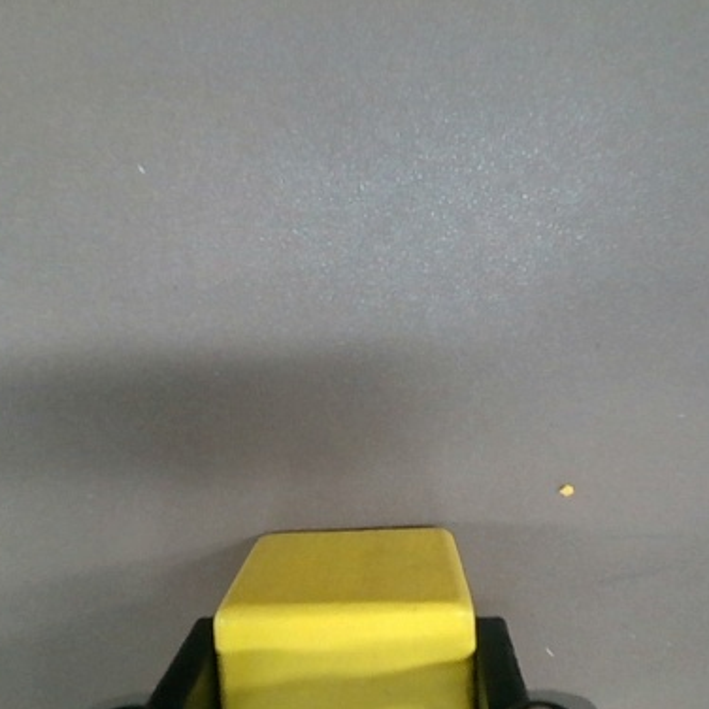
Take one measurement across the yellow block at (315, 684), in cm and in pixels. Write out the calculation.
True size ≈ 4.6 cm
Edges: (220, 687), (469, 681)
Size in pixels = √((469 - 220)² + (687 - 681)²) = 249 px
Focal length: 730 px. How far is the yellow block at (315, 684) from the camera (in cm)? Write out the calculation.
Distance = focal length · true size / size in pixels = 730 · 4.6 / 249 = 13.5 cm
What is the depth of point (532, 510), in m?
0.184
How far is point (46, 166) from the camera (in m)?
0.164
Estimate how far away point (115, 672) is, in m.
0.178
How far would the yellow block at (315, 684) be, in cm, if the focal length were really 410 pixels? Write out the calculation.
Distance = focal length · true size / size in pixels = 410 · 4.6 / 249 = 7.6 cm
